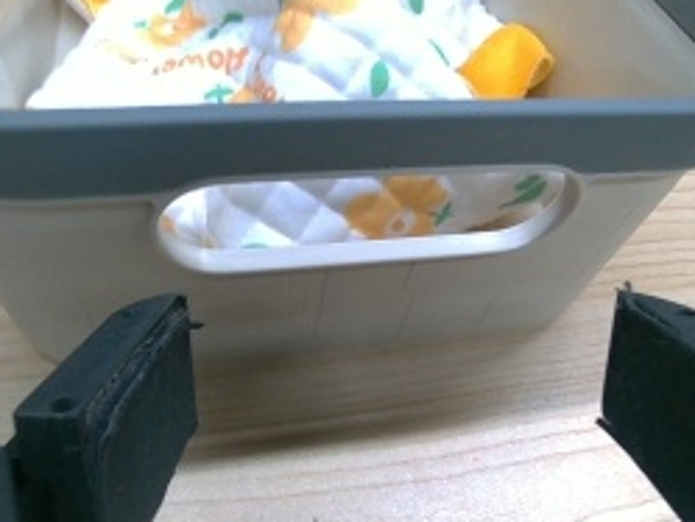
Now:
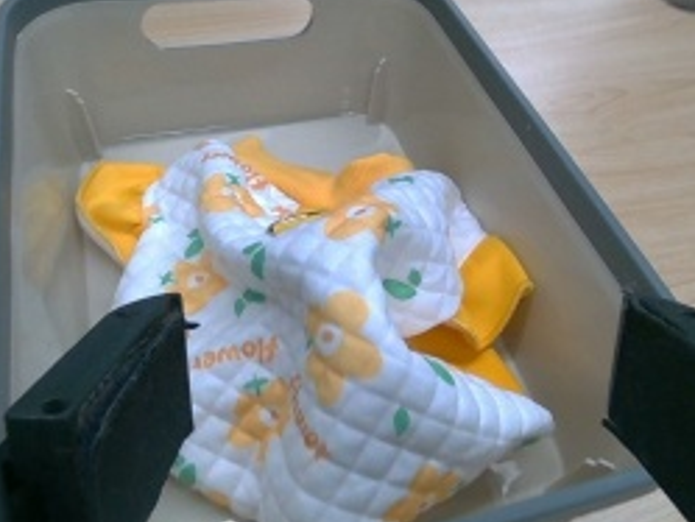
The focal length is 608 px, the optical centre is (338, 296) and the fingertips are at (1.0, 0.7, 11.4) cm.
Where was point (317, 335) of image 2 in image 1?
out of view
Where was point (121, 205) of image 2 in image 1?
out of view
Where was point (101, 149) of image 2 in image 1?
out of view
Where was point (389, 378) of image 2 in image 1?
[369, 18]
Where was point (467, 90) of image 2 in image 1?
out of view
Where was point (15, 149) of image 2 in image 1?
out of view
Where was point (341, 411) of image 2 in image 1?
[308, 57]
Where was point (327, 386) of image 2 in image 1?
[294, 30]
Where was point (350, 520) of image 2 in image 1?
[307, 201]
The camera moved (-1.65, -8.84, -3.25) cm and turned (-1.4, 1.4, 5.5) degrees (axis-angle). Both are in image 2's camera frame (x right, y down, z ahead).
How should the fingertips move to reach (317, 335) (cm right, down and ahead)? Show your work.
Same point in image 1: out of view, so can't triangulate
Depth ~ 17.3 cm
Right of the camera = (x - centre x) * depth / focal length = (317 - 338) * 17.3 / 608 = -0.6 cm
Down from the camera = (y - centre y) * depth / focal length = (335 - 296) * 17.3 / 608 = 1.1 cm
Offset = (right, down, depth) - fingertips = (-0.6, 1.1, 17.3) - (1.0, 0.7, 11.4) = (-1.6, 0.4, 5.9) cm
Is that point where the fingertips would close? no
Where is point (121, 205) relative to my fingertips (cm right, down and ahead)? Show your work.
Same point in image 1: out of view, so can't triangulate
Depth ~ 27.7 cm
Right of the camera = (x - centre x) * depth / focal length = (121 - 338) * 27.7 / 608 = -9.9 cm
Down from the camera = (y - centre y) * depth / focal length = (205 - 296) * 27.7 / 608 = -4.1 cm
Offset = (right, down, depth) - fingertips = (-9.9, -4.1, 27.7) - (1.0, 0.7, 11.4) = (-10.9, -4.8, 16.3) cm
Is that point where the fingertips would close? no
